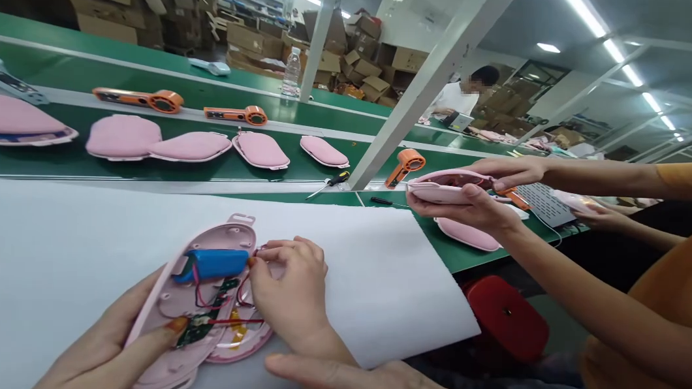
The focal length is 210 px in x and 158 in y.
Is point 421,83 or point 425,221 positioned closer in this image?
point 421,83

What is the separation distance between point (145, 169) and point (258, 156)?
0.232m

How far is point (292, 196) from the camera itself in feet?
1.507

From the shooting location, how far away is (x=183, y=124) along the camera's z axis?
0.598 meters

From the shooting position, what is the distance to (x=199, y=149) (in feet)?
1.471

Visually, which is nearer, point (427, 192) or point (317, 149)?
point (427, 192)

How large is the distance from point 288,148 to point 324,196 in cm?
26.0

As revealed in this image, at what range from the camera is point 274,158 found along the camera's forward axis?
509 mm

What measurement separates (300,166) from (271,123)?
27.9cm

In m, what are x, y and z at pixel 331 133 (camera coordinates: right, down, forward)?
(-0.050, -0.290, 0.743)

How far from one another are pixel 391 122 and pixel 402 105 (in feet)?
0.139

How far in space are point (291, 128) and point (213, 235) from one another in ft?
1.954

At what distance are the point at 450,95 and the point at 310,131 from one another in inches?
62.06

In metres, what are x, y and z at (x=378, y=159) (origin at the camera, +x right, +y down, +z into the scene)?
(0.073, -0.101, 0.446)

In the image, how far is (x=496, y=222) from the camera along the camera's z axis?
0.233 meters

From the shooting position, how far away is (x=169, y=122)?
58.4cm

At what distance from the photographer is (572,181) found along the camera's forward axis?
34.8cm

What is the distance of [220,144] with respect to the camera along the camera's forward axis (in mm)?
495

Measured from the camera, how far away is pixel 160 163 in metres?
0.496

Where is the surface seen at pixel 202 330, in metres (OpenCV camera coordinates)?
(-0.142, 0.179, 0.225)

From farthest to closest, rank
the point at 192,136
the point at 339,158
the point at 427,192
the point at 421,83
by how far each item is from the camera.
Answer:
the point at 339,158 > the point at 192,136 > the point at 421,83 > the point at 427,192

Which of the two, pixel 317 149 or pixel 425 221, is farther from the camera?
pixel 317 149

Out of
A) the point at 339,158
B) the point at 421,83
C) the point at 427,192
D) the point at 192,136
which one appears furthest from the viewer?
the point at 339,158
